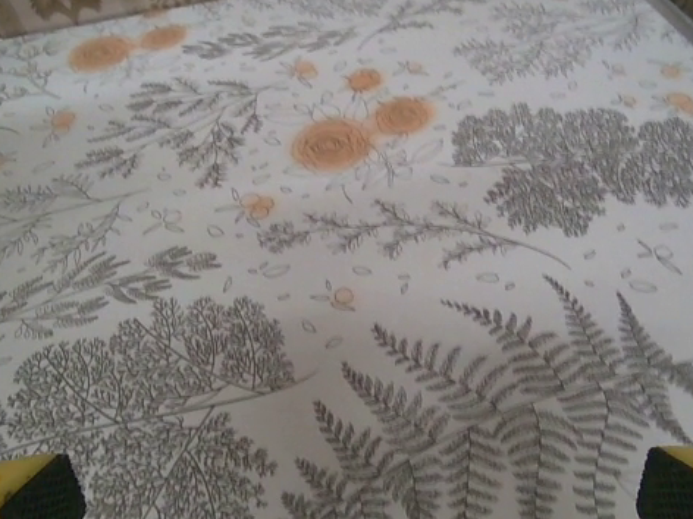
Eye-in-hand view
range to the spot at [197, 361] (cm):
22.1
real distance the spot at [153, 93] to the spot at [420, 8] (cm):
17.6
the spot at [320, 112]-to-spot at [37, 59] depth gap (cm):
5.8
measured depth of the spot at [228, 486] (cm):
19.0
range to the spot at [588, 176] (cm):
26.3
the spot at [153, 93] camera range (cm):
33.4
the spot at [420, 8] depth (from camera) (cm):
36.7
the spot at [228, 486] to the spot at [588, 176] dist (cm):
20.2
